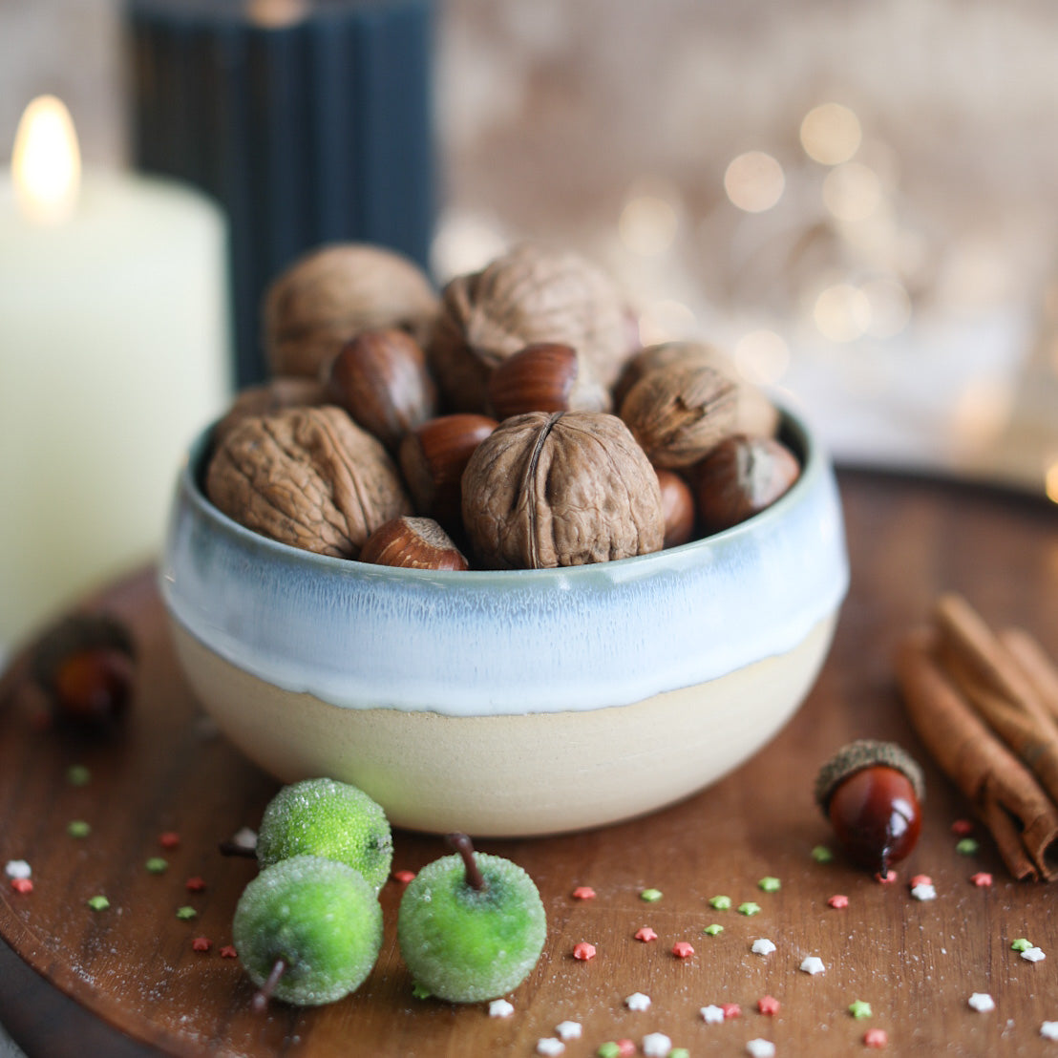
Input: distance camera the sugared green fruit at (471, 926)
Answer in inches. Format: JSON
Output: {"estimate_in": 13.4}
Input: distance camera the ceramic bowl
Answer in inches. Format: JSON
Output: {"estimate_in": 14.3}
Input: distance camera the pile of nuts
Answer in inches. Format: JSON
Output: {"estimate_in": 15.6}
